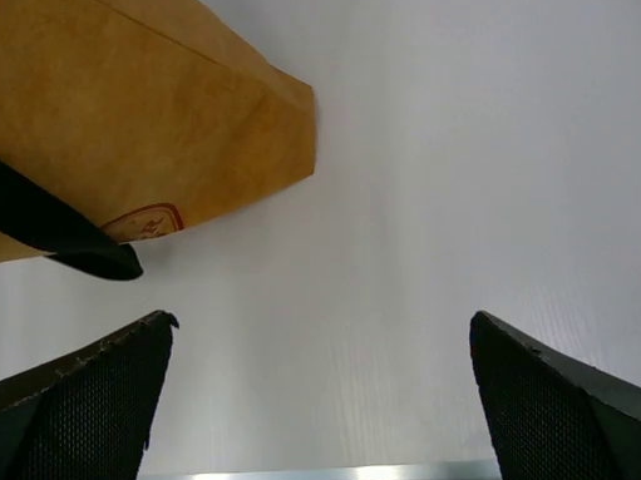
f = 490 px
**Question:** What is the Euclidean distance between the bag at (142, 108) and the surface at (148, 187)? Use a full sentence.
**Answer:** Between the bag at (142, 108) and the surface at (148, 187), the distance is 66 mm.

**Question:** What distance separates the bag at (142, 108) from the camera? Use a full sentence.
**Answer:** The estimated depth of the bag at (142, 108) from the camera is 345 mm.

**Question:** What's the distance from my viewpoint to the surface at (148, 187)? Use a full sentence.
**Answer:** Judging by eye, the surface at (148, 187) is 386 mm from the camera.

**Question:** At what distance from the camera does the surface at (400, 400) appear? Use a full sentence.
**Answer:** Measured from the camera, the surface at (400, 400) is 442 mm away.

